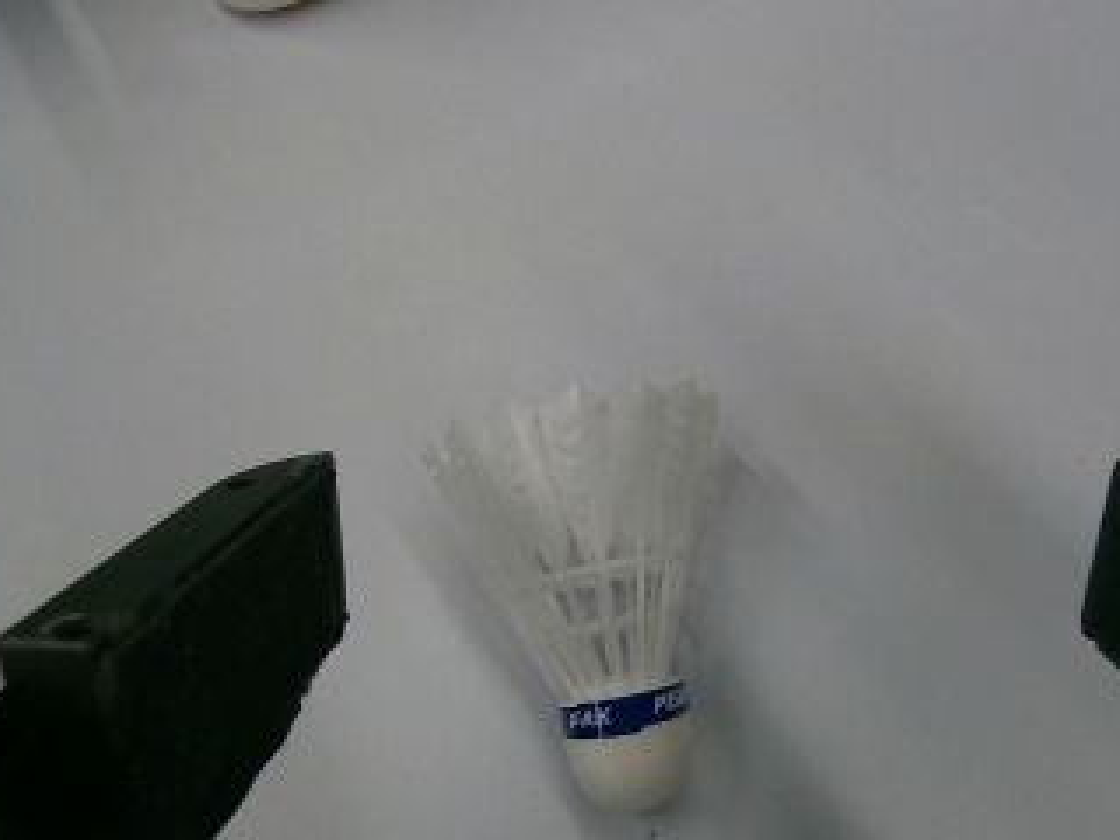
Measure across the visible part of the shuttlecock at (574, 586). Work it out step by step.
Actual size ~ 7.4 cm
Edge pixels: (574, 390), (574, 778)
Size in pixels = 778 - 390 = 388 px
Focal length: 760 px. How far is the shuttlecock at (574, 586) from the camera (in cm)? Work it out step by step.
Distance = focal length * actual size / size in pixels = 760 * 7.4 / 388 = 14.5 cm
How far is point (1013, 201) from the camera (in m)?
0.227
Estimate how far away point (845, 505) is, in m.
0.183
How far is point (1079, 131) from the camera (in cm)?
24.0
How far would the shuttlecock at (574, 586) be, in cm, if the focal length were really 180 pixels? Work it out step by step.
Distance = focal length * actual size / size in pixels = 180 * 7.4 / 388 = 3.4 cm
